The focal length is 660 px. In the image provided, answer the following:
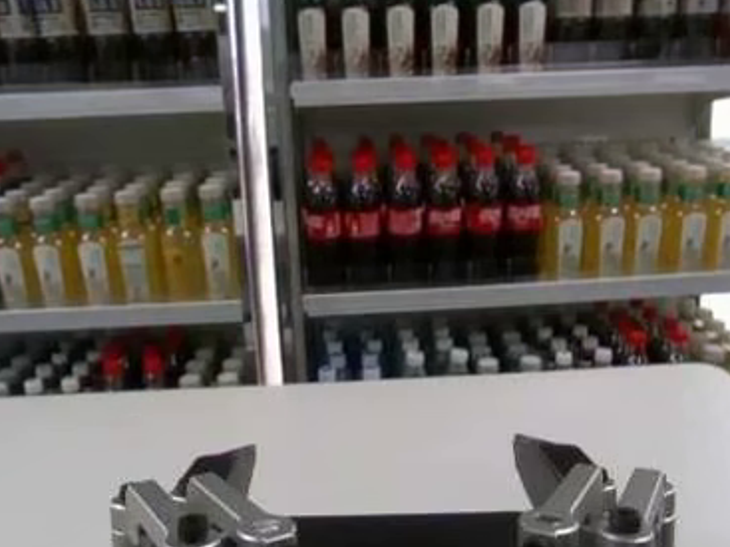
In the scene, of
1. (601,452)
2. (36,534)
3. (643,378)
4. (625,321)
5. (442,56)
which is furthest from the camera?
(625,321)

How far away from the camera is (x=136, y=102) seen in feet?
3.600

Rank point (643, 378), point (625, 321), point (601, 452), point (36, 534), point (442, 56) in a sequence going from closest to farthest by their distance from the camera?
point (36, 534), point (601, 452), point (643, 378), point (442, 56), point (625, 321)

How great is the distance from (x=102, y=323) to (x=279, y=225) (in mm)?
366

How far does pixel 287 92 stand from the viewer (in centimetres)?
108.0

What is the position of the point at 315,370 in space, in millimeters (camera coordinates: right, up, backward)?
(-97, -192, -1282)

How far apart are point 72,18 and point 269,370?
0.662 meters

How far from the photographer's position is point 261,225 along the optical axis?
1.025m

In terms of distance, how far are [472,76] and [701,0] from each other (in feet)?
1.353

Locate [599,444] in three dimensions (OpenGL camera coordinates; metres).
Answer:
(0.185, -0.135, -0.511)

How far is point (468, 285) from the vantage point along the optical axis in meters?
1.175

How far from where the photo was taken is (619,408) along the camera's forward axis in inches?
22.31

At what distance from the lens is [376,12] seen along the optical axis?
3.726ft

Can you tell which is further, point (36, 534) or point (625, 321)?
point (625, 321)

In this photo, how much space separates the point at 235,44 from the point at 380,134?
1.693ft

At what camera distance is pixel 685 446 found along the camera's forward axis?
502 mm

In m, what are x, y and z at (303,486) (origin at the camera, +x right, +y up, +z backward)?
(-0.045, -0.155, -0.470)

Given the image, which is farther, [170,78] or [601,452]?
[170,78]

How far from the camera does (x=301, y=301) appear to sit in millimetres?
1159

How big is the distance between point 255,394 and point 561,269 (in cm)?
73.9

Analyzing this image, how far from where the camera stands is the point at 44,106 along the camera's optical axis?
1.094 meters

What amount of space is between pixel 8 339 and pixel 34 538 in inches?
44.48

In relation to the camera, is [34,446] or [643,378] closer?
[34,446]
